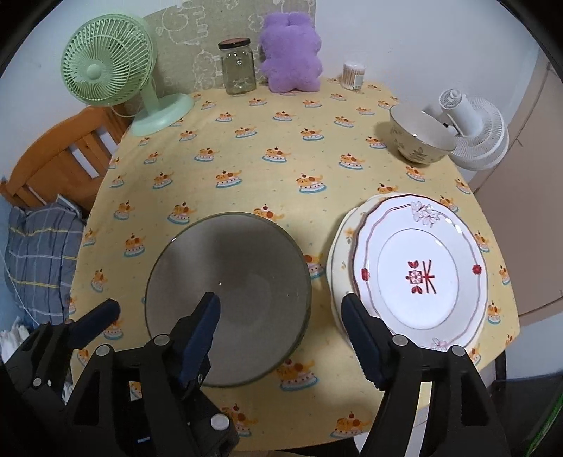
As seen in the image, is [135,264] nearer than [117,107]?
Yes

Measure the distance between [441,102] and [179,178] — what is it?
0.727m

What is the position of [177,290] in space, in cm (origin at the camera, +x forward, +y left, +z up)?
(15.7, 8.2, -4.0)

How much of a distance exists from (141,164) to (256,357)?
380 mm

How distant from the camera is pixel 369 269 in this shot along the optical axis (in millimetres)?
183

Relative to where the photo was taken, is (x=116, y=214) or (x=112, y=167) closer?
(x=116, y=214)

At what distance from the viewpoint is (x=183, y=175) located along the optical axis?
0.991ft

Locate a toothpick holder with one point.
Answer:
(353, 76)

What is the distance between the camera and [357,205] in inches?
10.46

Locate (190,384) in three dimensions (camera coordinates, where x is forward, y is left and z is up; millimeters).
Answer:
(64, 34, -55)

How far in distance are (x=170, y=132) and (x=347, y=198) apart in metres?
0.366

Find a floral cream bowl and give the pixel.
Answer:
[418,138]

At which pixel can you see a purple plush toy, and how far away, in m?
(292, 56), 0.337 m

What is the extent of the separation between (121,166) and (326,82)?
20.61 inches

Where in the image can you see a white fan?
(475, 129)

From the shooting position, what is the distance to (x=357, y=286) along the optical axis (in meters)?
0.171

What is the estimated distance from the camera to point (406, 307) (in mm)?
182

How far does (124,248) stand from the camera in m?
0.248

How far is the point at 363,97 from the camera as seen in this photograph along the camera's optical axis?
41.0 centimetres

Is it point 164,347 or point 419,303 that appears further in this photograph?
point 419,303

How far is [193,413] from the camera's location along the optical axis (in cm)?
5.6

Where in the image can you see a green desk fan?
(112,67)

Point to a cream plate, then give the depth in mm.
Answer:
[340,259], 192 mm
